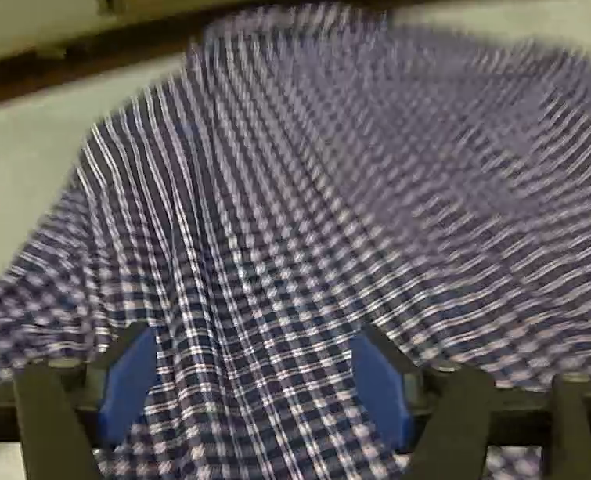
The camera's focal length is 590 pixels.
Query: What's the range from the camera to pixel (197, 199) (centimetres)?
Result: From the viewpoint of this photo, pixel (197, 199) is 36.1 centimetres away.
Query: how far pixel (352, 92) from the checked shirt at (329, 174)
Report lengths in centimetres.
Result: Straight-line distance, pixel (352, 92) to the checked shirt at (329, 174): 8.7 centimetres.
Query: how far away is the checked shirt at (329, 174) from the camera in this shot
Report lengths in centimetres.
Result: The distance between the camera and the checked shirt at (329, 174) comes out to 36.9 centimetres.
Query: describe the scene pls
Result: A dark blue and white checked garment, which looks like a shirt, is spread over a pale surface and fills most of the view. Two blue-padded gripper fingers on dark mounts reach in from the bottom edge. The far part of the image is blurry, with a dark strip behind the surface at the top left.
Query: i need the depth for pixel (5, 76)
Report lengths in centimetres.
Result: From the viewpoint of this photo, pixel (5, 76) is 138.8 centimetres away.
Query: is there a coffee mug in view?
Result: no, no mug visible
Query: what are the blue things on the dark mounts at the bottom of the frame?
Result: gripper finger pads
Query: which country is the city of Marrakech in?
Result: Morocco
